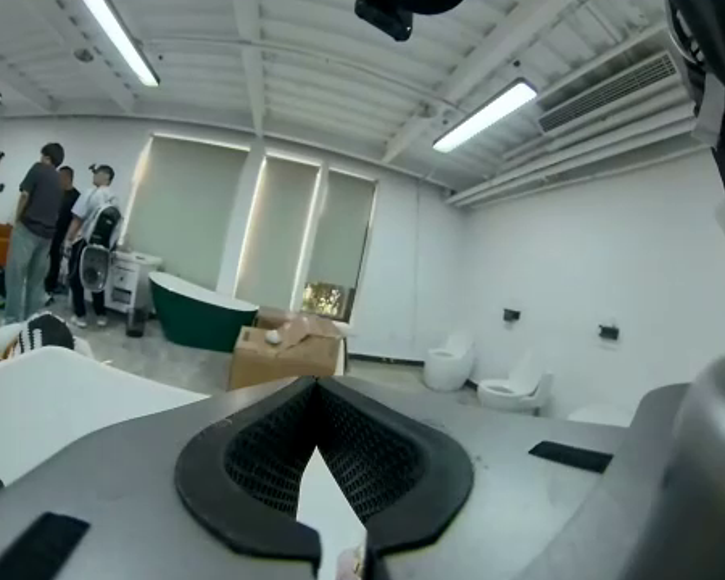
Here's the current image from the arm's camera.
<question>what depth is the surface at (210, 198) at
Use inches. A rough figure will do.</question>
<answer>Somewhere near 102 in.</answer>
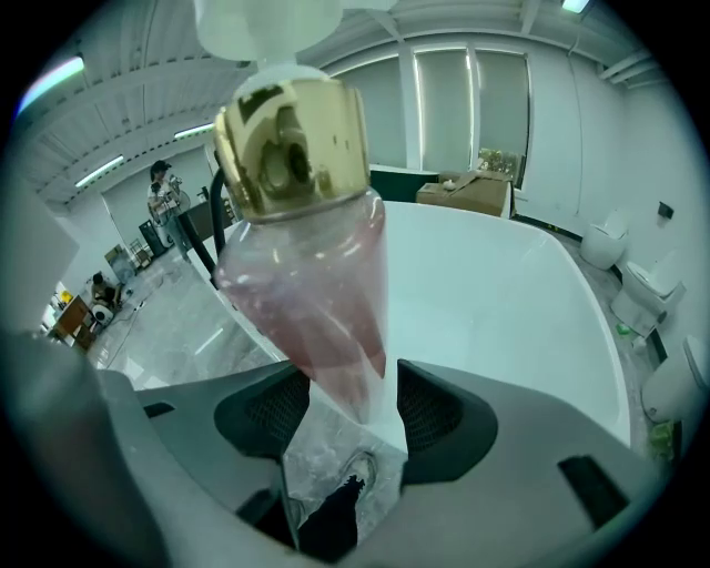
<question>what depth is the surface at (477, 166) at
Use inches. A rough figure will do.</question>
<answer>Somewhere near 73 in.</answer>
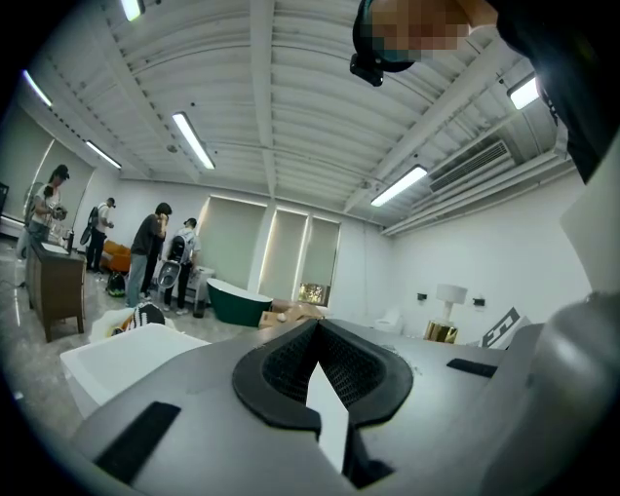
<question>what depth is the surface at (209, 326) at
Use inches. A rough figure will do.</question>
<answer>Somewhere near 74 in.</answer>
